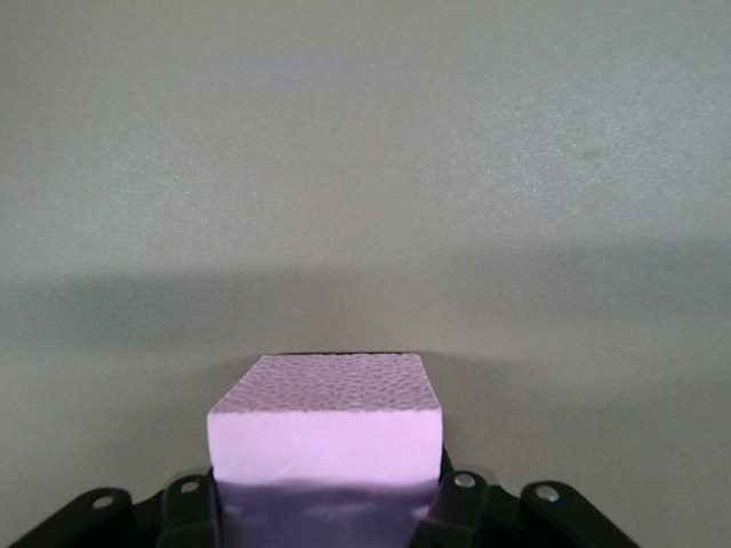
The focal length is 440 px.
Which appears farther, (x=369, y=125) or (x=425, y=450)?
(x=369, y=125)

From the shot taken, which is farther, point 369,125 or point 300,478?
point 369,125

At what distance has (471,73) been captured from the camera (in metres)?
0.162

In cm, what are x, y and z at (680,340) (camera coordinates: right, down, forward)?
(12.1, 2.5, 16.9)

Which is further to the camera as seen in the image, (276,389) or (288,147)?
(288,147)

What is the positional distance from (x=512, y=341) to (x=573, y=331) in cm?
2.4

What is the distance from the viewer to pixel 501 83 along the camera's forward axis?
0.162 m

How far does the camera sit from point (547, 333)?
17.1 cm

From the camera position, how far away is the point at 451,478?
0.373ft

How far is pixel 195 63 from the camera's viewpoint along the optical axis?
0.545 feet

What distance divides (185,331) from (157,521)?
0.084 metres

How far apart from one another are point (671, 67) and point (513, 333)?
11.2cm

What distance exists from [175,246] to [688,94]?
0.201 metres

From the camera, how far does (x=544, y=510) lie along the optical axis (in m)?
0.100

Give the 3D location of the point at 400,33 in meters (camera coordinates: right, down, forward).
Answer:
(0.012, -0.089, 0.162)

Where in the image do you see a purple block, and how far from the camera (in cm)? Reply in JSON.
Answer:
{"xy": [326, 438], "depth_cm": 10.9}

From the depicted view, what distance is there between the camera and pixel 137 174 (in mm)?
172

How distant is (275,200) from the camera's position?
0.559ft
